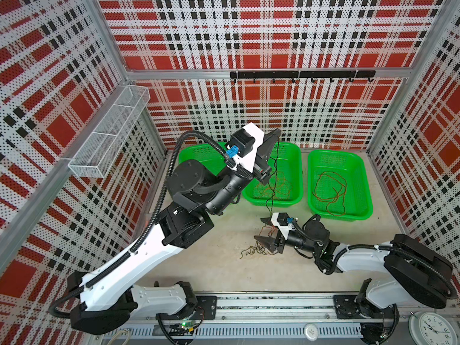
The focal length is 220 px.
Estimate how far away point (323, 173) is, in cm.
111.3
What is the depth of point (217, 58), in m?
0.881
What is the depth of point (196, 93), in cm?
100.5
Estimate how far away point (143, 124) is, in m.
1.080
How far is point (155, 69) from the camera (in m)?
0.907
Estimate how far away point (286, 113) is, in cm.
110.8
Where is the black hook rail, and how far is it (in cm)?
(254, 76), 89.7 cm
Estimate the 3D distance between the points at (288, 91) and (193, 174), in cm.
80.5
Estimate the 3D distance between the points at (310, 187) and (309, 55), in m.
0.544
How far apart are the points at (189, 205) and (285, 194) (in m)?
0.728
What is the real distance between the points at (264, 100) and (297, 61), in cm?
23.1
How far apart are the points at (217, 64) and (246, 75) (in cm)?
12.6
